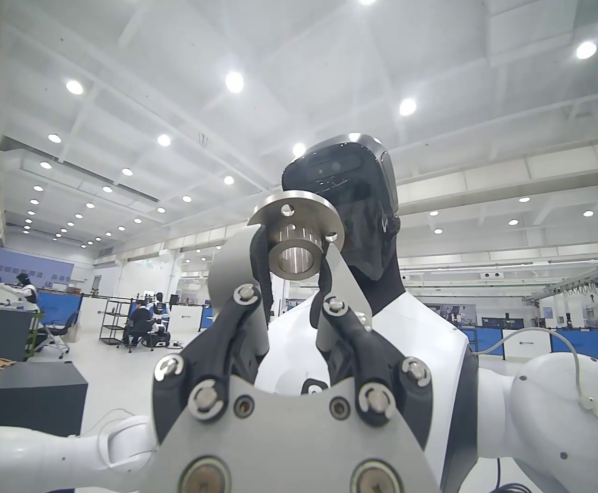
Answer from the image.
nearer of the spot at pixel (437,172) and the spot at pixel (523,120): the spot at pixel (523,120)
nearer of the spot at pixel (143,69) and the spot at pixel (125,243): the spot at pixel (143,69)
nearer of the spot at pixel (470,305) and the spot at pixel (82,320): the spot at pixel (82,320)
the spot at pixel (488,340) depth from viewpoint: 4.93 meters
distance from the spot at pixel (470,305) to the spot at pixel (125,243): 9.93 meters
